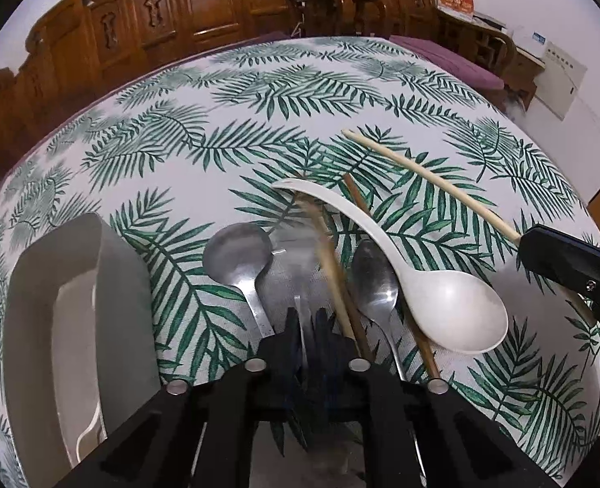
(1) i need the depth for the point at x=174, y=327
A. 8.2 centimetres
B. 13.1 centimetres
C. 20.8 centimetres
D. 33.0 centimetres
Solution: B.
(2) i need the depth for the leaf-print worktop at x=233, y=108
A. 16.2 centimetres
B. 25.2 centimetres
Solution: B.
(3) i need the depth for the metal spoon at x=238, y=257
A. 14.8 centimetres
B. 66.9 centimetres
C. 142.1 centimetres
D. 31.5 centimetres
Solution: A.
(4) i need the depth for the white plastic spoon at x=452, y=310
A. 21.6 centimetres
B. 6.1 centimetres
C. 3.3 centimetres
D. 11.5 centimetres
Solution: D.
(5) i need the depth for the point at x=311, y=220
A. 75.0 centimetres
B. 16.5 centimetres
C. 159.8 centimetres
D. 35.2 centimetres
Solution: B.
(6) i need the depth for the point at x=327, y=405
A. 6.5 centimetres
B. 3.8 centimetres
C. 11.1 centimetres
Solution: A.
